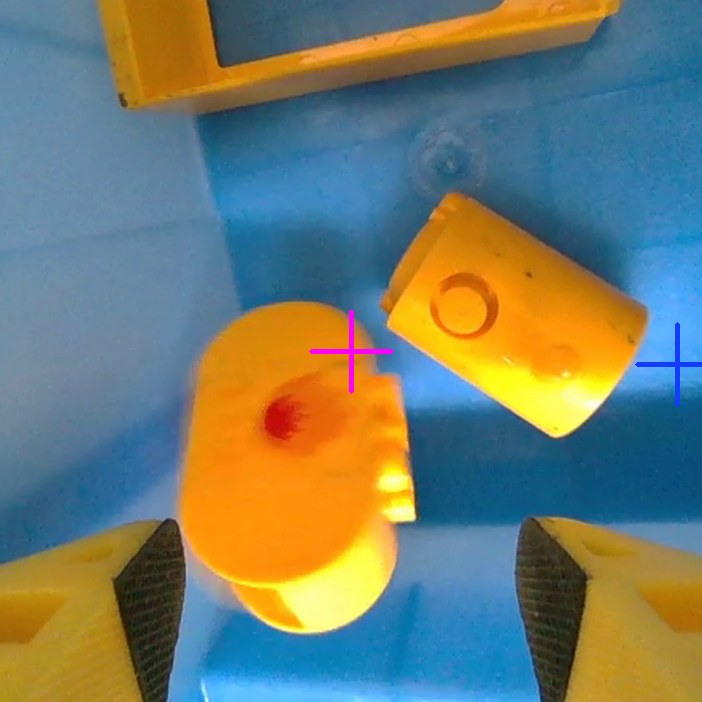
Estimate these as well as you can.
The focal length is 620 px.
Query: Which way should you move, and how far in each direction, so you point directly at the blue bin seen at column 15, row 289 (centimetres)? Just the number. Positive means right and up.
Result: [-5.4, +3.3]
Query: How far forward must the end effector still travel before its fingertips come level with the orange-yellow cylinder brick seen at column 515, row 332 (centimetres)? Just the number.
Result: 3.8
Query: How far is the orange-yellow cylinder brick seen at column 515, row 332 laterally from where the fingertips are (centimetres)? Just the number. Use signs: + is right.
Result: +3.2
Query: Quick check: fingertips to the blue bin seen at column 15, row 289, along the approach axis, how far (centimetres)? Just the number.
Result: 2.2
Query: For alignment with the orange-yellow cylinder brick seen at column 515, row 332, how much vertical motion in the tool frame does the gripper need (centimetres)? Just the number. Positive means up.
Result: +1.8
